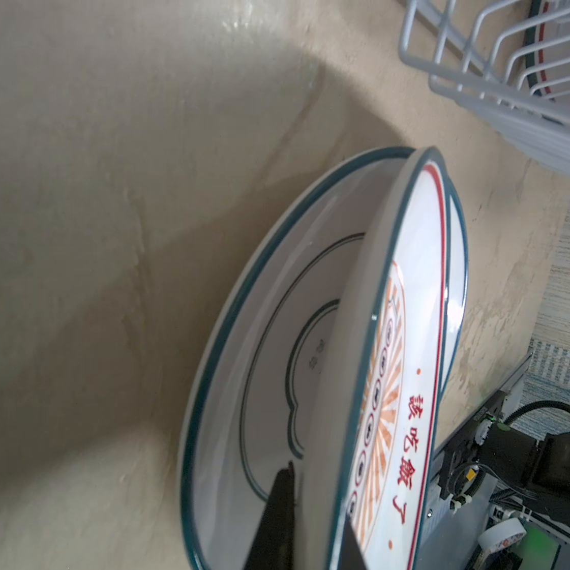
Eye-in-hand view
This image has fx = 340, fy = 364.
- Left or right: which way must the jaws travel to line up with the white plate at (x=252, y=392)?
- left
- would 9 cm of forward travel leave the gripper short of the white plate at (x=252, y=392)
- no
